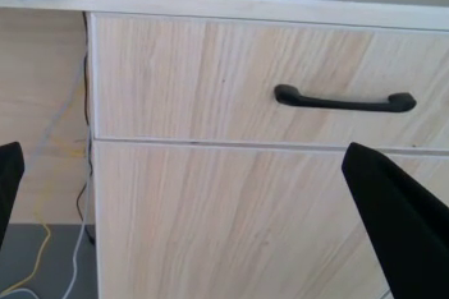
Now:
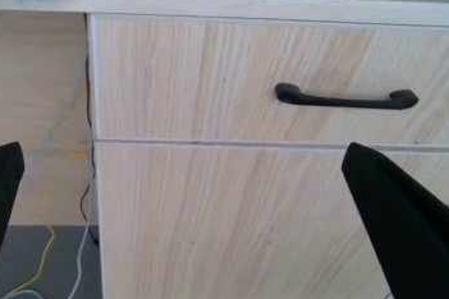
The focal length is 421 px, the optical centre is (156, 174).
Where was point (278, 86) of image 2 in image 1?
[277, 87]
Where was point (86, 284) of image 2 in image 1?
[81, 283]
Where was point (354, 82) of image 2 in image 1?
[353, 84]
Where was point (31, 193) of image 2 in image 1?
[27, 191]
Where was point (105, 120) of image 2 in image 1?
[104, 119]
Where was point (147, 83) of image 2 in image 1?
[146, 83]
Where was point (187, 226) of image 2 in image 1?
[184, 226]
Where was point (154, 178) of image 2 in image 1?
[151, 177]
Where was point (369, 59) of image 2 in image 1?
[367, 61]
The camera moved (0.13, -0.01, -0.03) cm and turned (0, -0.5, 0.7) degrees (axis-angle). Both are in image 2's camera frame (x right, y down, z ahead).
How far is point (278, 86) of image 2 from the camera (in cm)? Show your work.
Match in image 1: (277, 87)
Lens distortion: small
Corrected for the turn = (277, 87) rotated by (0, 0.5, -0.7) degrees = (280, 85)
Parallax in x = 280 - 278 = 2 px, too small to triangulate
Depth by eye ≈ 37.4 cm
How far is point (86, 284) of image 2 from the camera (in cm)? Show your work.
Match in image 1: (81, 283)
Lens distortion: small
Corrected for the turn = (81, 283) rotated by (0, 0.5, -0.7) degrees = (86, 284)
Parallax in x = 86 - 86 = 0 px, too small to triangulate
Depth by eye ≈ 113.5 cm
